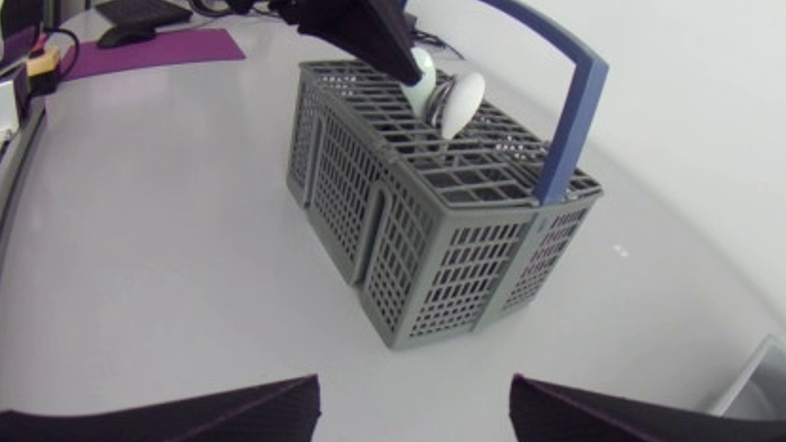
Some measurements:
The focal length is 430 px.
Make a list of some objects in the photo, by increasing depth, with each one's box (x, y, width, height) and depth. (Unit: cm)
1. black computer mouse: [97, 25, 60, 24]; 56.8 cm
2. purple mat: [61, 28, 183, 52]; 62.3 cm

